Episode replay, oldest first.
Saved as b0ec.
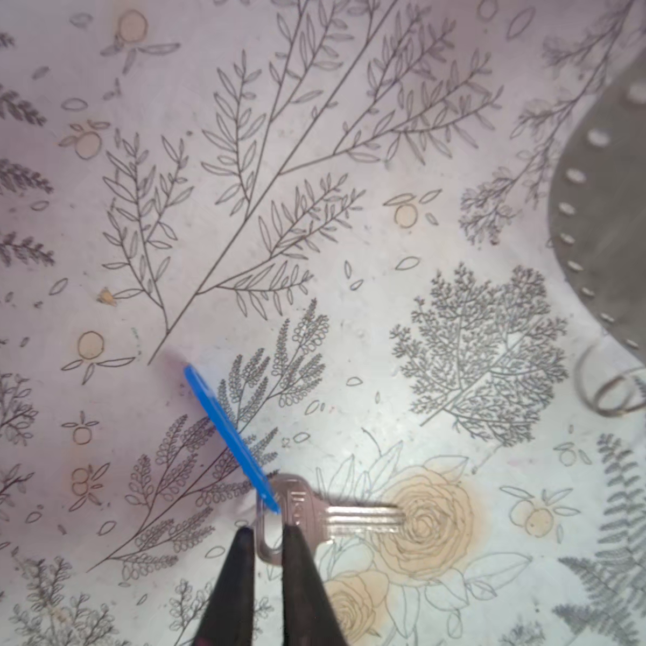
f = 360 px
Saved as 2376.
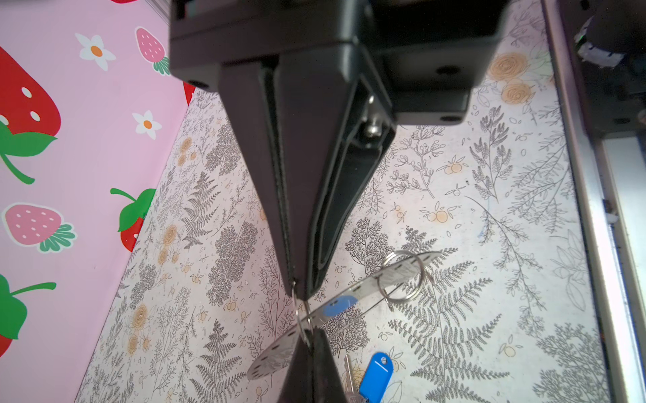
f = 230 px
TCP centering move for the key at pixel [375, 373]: right 65 mm, down 152 mm
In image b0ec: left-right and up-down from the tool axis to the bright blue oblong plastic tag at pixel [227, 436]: left 13 mm, up 10 mm
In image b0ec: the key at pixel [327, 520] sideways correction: right 21 mm
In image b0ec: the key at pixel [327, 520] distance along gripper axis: 24 mm
